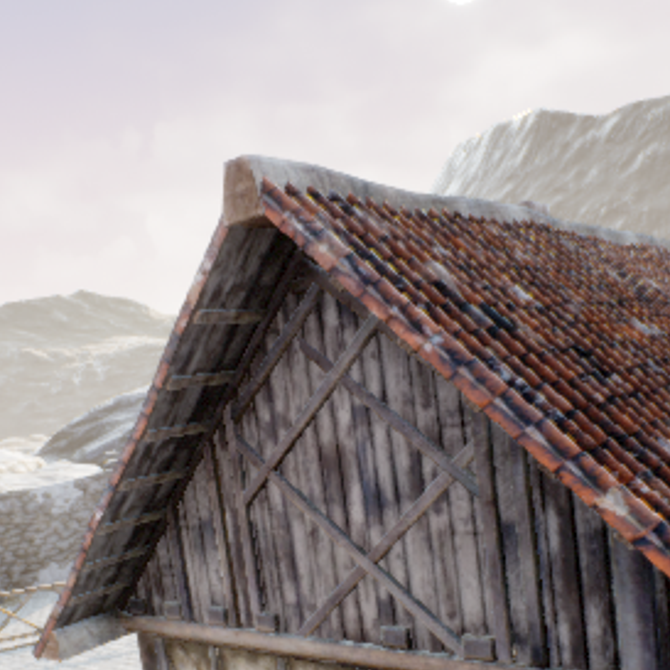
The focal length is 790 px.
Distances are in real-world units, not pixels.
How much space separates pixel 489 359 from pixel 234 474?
2.39m

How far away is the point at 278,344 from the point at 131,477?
1399 mm

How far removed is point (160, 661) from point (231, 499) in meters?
2.07

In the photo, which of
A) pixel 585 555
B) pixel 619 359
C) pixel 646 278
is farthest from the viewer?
pixel 646 278

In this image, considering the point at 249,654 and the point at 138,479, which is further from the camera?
the point at 249,654

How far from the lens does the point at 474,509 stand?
433 cm

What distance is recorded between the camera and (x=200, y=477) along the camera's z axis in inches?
226

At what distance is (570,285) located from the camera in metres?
5.86

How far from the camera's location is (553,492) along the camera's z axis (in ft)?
13.3

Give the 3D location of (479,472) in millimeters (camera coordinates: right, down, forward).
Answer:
(800, 776, 4266)

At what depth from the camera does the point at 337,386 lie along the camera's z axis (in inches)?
194

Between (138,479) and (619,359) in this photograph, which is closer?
(619,359)

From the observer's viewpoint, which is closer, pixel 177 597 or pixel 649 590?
pixel 649 590

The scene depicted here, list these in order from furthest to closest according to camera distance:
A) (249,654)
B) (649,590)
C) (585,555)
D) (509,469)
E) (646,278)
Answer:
(646,278) → (249,654) → (509,469) → (585,555) → (649,590)

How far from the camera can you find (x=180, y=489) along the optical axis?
19.1 ft

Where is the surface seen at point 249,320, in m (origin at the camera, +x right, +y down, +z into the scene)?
(-0.55, -0.06, 5.11)

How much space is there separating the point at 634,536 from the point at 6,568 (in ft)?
73.0

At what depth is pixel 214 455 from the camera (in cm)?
561

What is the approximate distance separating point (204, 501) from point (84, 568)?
3.41 ft

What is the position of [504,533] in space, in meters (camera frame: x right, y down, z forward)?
(0.94, 1.11, 4.22)

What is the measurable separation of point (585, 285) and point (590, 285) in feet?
0.12

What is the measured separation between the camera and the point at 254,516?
5.41 m

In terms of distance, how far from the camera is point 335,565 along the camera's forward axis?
4.97 metres
